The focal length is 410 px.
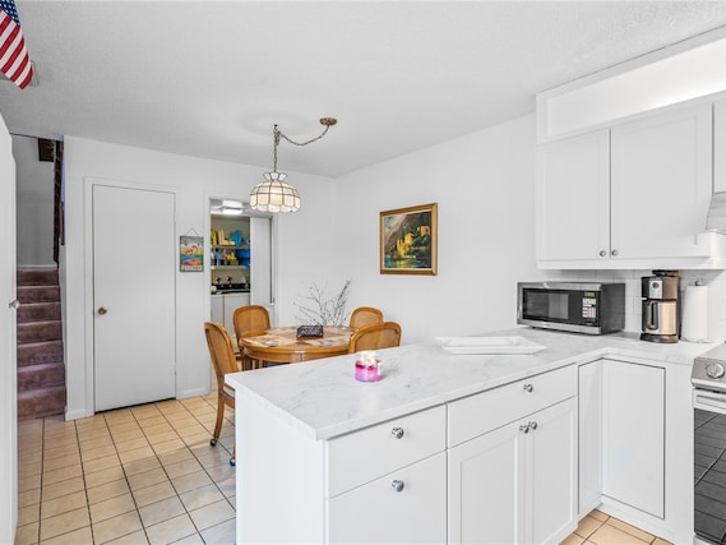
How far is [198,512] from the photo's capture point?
7.54 ft

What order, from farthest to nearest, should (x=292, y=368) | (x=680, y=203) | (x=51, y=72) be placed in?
(x=51, y=72), (x=680, y=203), (x=292, y=368)

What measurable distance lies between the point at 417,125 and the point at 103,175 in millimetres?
2915

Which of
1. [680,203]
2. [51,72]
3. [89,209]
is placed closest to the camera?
[680,203]

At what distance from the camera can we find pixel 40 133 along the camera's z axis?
365 centimetres

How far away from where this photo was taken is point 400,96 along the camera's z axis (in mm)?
2795

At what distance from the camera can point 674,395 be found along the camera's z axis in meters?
1.90

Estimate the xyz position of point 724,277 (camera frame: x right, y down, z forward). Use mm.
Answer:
(1946, 27, 2189)

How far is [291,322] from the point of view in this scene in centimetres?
505

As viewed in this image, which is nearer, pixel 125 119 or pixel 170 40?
pixel 170 40

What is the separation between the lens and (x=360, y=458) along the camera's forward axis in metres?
1.19

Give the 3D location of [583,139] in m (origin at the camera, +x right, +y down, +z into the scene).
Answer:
(1.33, -0.80, 2.46)

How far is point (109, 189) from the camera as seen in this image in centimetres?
390

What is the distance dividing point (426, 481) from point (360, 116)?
8.66ft

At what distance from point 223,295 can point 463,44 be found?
5.69 m

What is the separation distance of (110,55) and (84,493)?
8.35 feet

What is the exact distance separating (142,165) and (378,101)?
2568 mm

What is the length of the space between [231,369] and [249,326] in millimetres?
1286

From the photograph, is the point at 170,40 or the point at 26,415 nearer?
the point at 170,40

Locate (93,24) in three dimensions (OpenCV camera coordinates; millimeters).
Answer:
(-1289, -1186, 2000)

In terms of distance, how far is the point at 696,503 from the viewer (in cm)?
183

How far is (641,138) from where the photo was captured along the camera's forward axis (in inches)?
87.5
